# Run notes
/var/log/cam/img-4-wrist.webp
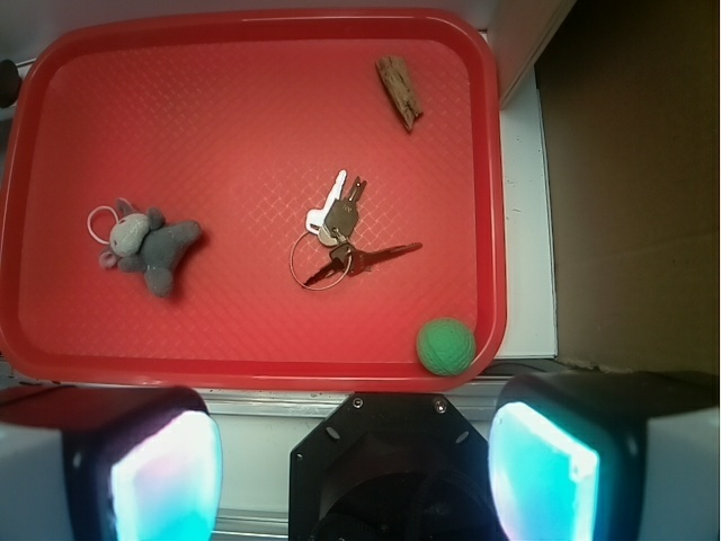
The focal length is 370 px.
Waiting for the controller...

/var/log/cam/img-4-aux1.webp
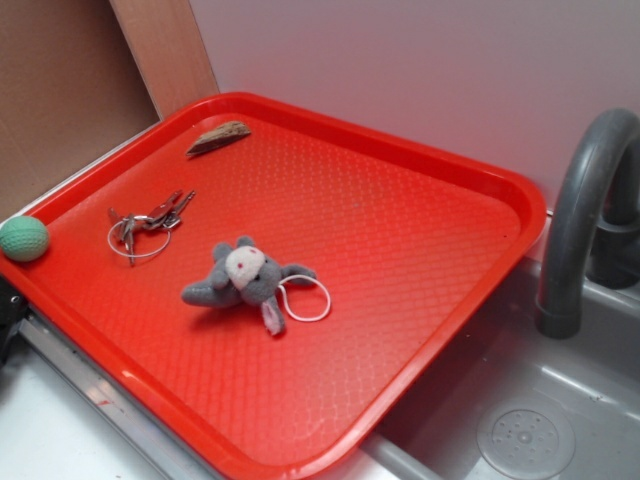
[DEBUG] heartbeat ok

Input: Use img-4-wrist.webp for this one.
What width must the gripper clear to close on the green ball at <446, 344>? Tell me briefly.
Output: Maybe 0.042 metres.
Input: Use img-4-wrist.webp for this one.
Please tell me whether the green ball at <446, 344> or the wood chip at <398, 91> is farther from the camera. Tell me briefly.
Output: Probably the wood chip.
